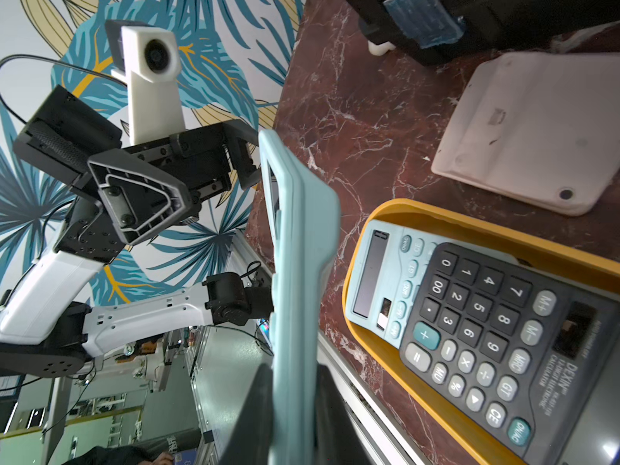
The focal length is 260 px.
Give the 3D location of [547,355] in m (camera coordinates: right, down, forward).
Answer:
(0.162, 0.079, 0.189)

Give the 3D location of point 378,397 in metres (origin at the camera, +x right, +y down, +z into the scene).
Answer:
(0.091, 0.207, 0.361)

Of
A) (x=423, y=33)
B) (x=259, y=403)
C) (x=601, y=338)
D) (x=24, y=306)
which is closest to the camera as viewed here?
(x=259, y=403)

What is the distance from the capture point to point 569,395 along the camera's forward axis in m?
0.179

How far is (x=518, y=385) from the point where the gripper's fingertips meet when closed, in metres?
0.193

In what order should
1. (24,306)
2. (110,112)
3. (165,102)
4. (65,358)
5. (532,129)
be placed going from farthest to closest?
(110,112) > (65,358) > (24,306) > (532,129) > (165,102)

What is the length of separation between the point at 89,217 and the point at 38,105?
1.396 ft

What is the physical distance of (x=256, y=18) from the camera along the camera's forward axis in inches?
25.36

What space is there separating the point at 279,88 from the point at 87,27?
1.417 ft

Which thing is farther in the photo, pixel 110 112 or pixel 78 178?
pixel 110 112

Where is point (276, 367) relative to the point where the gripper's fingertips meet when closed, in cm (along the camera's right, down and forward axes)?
(-0.6, -1.1, -1.7)

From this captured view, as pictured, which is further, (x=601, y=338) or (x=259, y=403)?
(x=601, y=338)

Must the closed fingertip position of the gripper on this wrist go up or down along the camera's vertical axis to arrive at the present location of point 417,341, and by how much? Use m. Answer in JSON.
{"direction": "down", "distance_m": 0.046}

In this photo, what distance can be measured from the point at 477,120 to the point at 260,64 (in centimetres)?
60.1

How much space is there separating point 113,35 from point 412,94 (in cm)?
34.9

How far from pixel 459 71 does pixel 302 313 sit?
14.45 inches

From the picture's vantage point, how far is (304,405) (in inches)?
2.93

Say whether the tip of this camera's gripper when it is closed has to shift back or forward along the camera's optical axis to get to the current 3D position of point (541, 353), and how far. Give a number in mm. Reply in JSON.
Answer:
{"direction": "forward", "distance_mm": 95}

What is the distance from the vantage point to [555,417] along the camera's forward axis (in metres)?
0.183

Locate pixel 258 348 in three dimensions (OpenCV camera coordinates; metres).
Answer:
(-0.121, 0.252, 0.609)

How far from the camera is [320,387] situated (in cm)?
8.0

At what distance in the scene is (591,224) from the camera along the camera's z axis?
22.8 centimetres

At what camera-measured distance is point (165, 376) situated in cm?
122.5

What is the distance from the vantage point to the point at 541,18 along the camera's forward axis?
23.9 cm

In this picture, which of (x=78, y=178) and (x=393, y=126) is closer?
(x=78, y=178)

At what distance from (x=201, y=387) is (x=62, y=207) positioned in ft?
2.142

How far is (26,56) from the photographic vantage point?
0.447 meters
